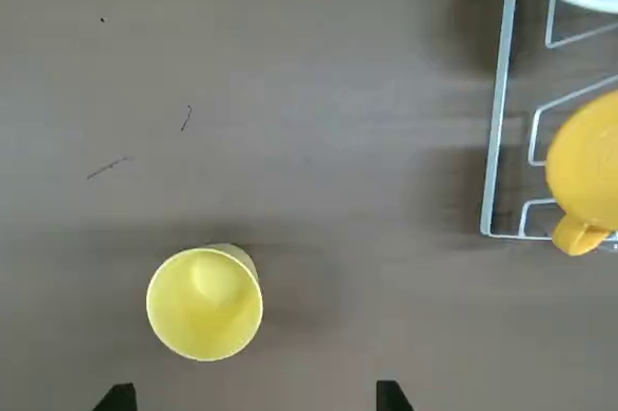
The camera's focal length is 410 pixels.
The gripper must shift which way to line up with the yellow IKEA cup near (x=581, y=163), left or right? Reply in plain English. To center on the yellow IKEA cup near (x=581, y=163), the arm must translate right.
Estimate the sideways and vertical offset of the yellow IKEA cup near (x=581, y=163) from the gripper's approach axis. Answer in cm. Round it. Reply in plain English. The sideways and vertical offset from the gripper's axis to the yellow IKEA cup near (x=581, y=163) is 16 cm to the right and 9 cm up.
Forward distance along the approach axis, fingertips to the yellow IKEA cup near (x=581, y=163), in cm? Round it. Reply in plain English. Along the gripper's pointing direction, the yellow IKEA cup near (x=581, y=163) lies ahead of the fingertips by 5 cm.
